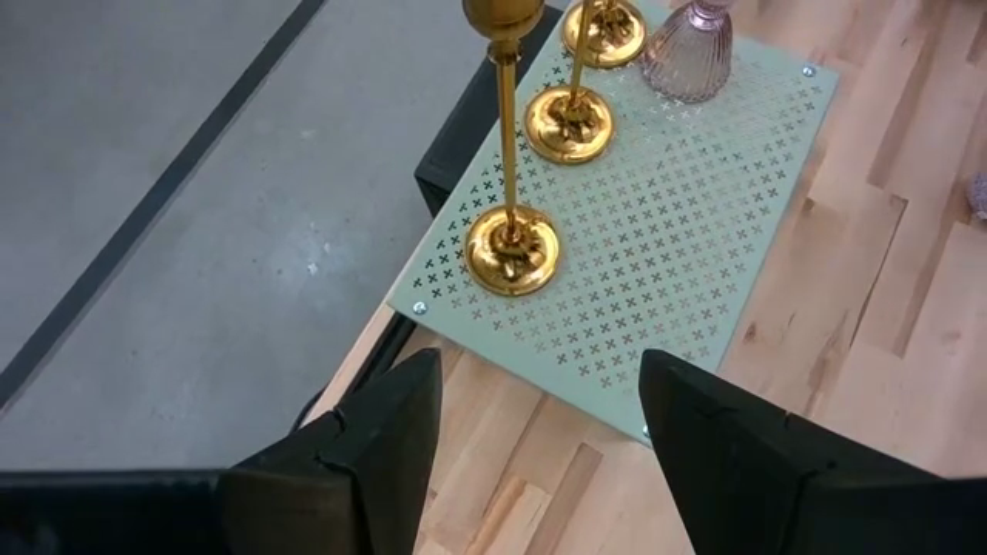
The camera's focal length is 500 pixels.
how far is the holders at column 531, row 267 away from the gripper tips 0.231m
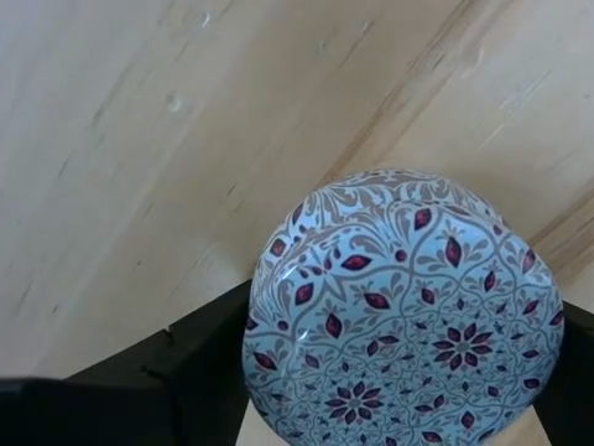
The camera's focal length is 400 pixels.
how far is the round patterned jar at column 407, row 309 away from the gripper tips 0.041m
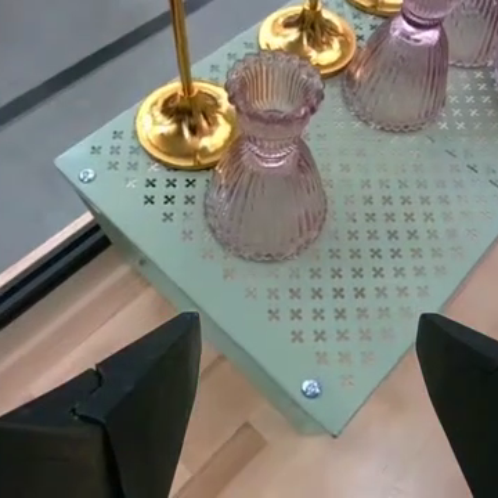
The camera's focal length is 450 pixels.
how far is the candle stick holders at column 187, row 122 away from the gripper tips 0.184m
